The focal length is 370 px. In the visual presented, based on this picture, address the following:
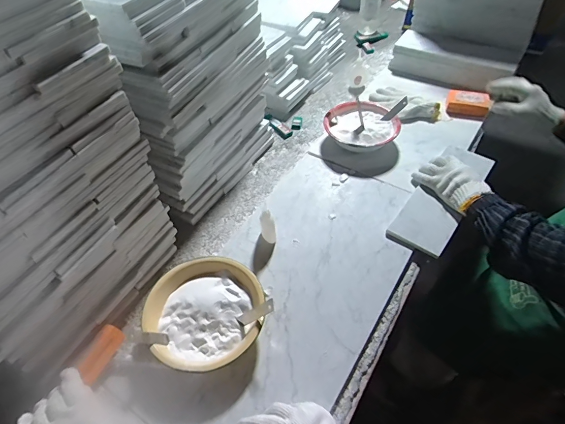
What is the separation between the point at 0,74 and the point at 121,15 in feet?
0.59

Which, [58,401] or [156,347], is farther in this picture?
[156,347]

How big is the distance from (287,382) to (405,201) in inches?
16.16

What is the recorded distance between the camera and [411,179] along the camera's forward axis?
775 millimetres

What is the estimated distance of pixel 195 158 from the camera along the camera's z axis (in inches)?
26.30

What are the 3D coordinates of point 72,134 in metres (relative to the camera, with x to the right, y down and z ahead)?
(-0.261, -0.096, 0.450)

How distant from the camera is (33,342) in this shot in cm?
46.9

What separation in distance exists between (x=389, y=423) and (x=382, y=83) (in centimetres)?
100.9

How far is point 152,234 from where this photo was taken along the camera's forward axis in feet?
2.04

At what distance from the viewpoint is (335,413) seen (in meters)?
0.51

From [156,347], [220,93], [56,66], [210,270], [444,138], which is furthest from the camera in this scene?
[444,138]

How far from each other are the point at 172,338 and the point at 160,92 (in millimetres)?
380

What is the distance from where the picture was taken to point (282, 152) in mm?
877

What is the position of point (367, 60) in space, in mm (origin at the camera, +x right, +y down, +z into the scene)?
(269, -480, 1192)

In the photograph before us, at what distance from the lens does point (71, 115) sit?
1.437 ft

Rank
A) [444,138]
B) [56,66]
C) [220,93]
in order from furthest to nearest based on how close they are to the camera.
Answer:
[444,138] > [220,93] > [56,66]

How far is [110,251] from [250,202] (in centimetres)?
30.7

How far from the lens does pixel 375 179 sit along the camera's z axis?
778mm

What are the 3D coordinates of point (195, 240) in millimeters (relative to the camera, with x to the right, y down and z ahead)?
(-174, 58, 720)

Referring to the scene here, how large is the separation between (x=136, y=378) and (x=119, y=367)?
32mm

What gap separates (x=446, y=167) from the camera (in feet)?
2.43

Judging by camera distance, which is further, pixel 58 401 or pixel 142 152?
pixel 142 152
